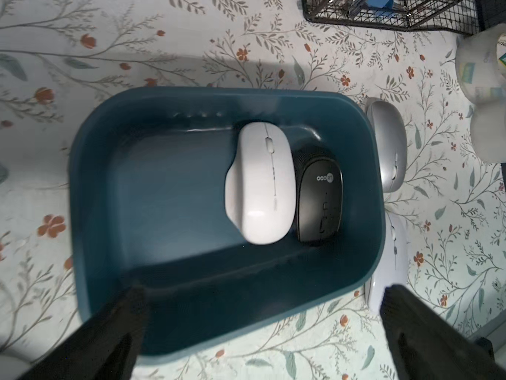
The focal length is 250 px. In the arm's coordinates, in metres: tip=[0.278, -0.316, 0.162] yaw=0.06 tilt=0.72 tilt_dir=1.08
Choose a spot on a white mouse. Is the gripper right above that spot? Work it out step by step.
White mouse: at (259, 183)
Spot straight below the gripper: (194, 235)
Gap right in the picture ≈ 0.050 m
Gap up in the picture ≈ 0.043 m
Picture right, in the arm's axes = (cos(yaw), sin(yaw)) = (cos(0.06), sin(0.06)) = (0.998, 0.060)
Picture up, in the arm's axes = (-sin(yaw), cos(yaw)) = (-0.060, 0.998)
Move = gap right · picture right + gap up · picture up = 0.050 · (0.998, 0.060) + 0.043 · (-0.060, 0.998) = (0.047, 0.046) m
Target = tip + move = (0.278, -0.316) + (0.047, 0.046) = (0.325, -0.270) m
Length of the move = √(0.047² + 0.046²) = 0.066 m
Lined up (within 0.02 m)? 0.066 ≥ 0.02, so no
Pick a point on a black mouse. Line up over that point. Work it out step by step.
Black mouse: at (320, 200)
Spot straight below the gripper: (194, 235)
Gap right in the picture ≈ 0.116 m
Gap up in the picture ≈ 0.028 m
Picture right, in the arm's axes = (cos(yaw), sin(yaw)) = (cos(0.06), sin(0.06)) = (0.998, 0.060)
Picture up, in the arm's axes = (-sin(yaw), cos(yaw)) = (-0.060, 0.998)
Move = gap right · picture right + gap up · picture up = 0.116 · (0.998, 0.060) + 0.028 · (-0.060, 0.998) = (0.114, 0.035) m
Target = tip + move = (0.278, -0.316) + (0.114, 0.035) = (0.392, -0.281) m
Length of the move = √(0.114² + 0.035²) = 0.119 m
Lined up before the move (within 0.02 m)? 0.119 ≥ 0.02, so no
